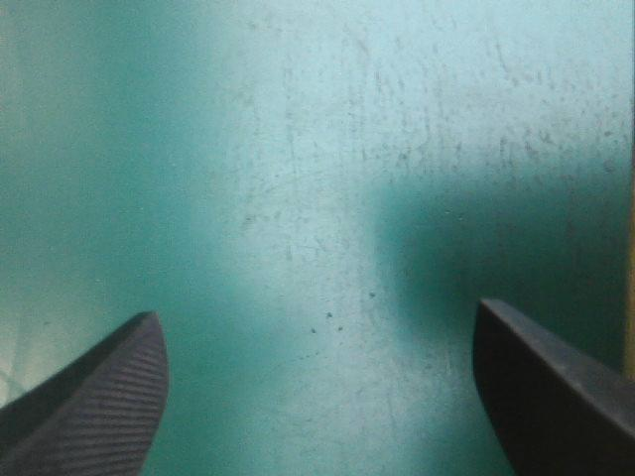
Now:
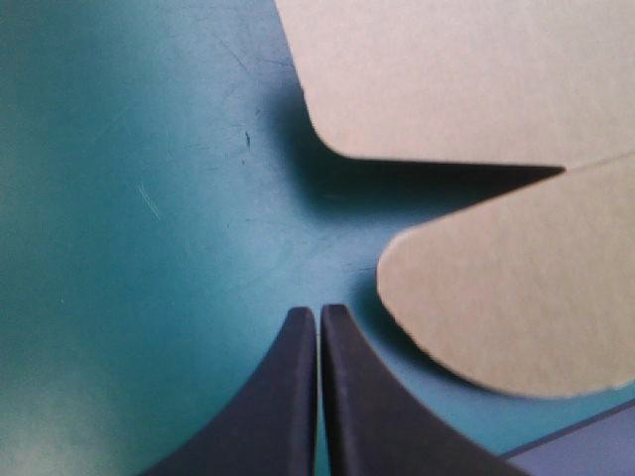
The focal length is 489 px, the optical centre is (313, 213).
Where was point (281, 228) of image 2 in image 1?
out of view
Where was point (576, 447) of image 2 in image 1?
out of view
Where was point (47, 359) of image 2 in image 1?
out of view
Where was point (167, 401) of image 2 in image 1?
out of view
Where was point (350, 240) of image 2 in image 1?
out of view
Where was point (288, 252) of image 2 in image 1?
out of view
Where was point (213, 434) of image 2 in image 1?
on the gripper
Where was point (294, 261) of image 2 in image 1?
out of view
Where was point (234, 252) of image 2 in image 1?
out of view
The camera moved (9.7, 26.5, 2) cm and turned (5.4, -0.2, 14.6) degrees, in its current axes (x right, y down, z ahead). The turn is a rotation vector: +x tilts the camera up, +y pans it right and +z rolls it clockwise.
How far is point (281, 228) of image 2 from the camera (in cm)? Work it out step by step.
Same point in image 1: out of view, so can't triangulate
Depth by eye ≈ 22.6 cm
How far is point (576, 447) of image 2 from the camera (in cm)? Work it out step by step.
Same point in image 1: out of view, so can't triangulate
Depth by eye ≈ 21.4 cm
